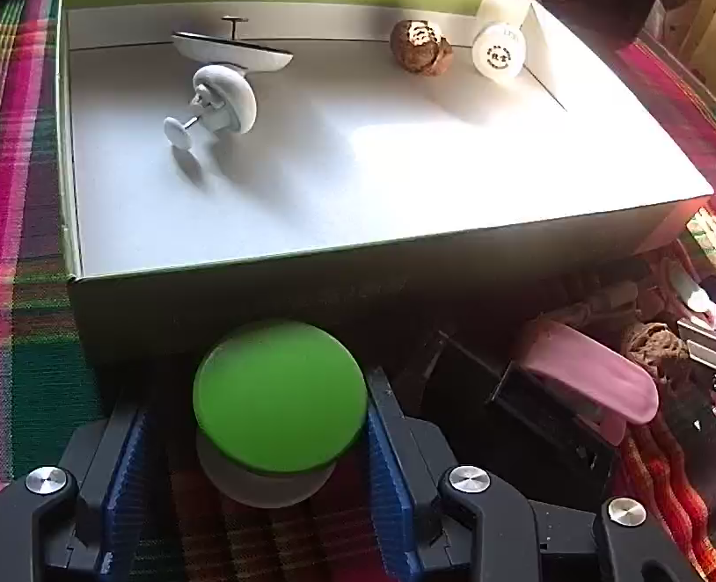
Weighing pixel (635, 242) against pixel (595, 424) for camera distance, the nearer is pixel (595, 424).
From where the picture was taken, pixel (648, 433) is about 0.162m away.
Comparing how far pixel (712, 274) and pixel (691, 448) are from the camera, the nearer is pixel (691, 448).
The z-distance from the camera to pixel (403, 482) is 0.085m.
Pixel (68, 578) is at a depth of 0.061m.
